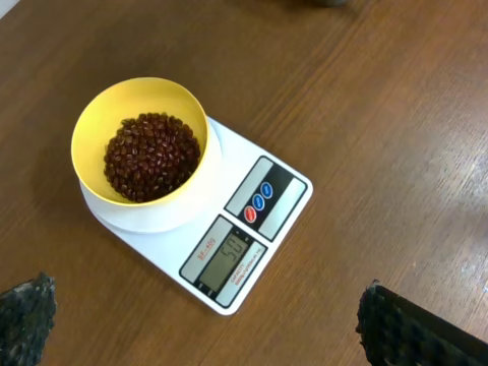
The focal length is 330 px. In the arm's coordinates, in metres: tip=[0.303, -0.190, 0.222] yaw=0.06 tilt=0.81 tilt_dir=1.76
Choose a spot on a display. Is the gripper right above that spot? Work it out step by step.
Display: pixel (228, 255)
Where the gripper would land: (241, 302)
Gap right in the picture ≈ -0.011 m
Gap up in the picture ≈ 0.042 m
Picture right, in the arm's axes = (cos(yaw), sin(yaw)) = (cos(0.06), sin(0.06)) = (0.998, 0.060)
Picture up, in the arm's axes = (-sin(yaw), cos(yaw)) = (-0.060, 0.998)
Move = gap right × picture right + gap up × picture up = -0.011 × (0.998, 0.060) + 0.042 × (-0.060, 0.998) = (-0.013, 0.041) m
New position = tip + move = (0.303, -0.190) + (-0.013, 0.041) = (0.290, -0.149) m
Distance to move = √((-0.013)² + 0.041²) = 0.043 m
Lined up (within 0.02 m)? 0.043 ≥ 0.02, so no
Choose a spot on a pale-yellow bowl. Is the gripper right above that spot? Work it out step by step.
Pale-yellow bowl: pixel (142, 95)
Where the gripper would land: (241, 302)
Gap right in the picture ≈ -0.086 m
Gap up in the picture ≈ 0.185 m
Picture right, in the arm's axes = (cos(yaw), sin(yaw)) = (cos(0.06), sin(0.06)) = (0.998, 0.060)
Picture up, in the arm's axes = (-sin(yaw), cos(yaw)) = (-0.060, 0.998)
Move = gap right × picture right + gap up × picture up = -0.086 × (0.998, 0.060) + 0.185 × (-0.060, 0.998) = (-0.097, 0.179) m
New position = tip + move = (0.303, -0.190) + (-0.097, 0.179) = (0.206, -0.011) m
Distance to move = √((-0.097)² + 0.179²) = 0.204 m
Lined up (within 0.02 m)? 0.204 ≥ 0.02, so no
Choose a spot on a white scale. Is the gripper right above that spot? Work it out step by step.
White scale: pixel (224, 225)
Where the gripper would land: (241, 302)
Gap right in the picture ≈ -0.014 m
Gap up in the picture ≈ 0.069 m
Picture right, in the arm's axes = (cos(yaw), sin(yaw)) = (cos(0.06), sin(0.06)) = (0.998, 0.060)
Picture up, in the arm's axes = (-sin(yaw), cos(yaw)) = (-0.060, 0.998)
Move = gap right × picture right + gap up × picture up = -0.014 × (0.998, 0.060) + 0.069 × (-0.060, 0.998) = (-0.018, 0.068) m
New position = tip + move = (0.303, -0.190) + (-0.018, 0.068) = (0.285, -0.122) m
Distance to move = √((-0.018)² + 0.068²) = 0.070 m
Lined up (within 0.02 m)? 0.070 ≥ 0.02, so no
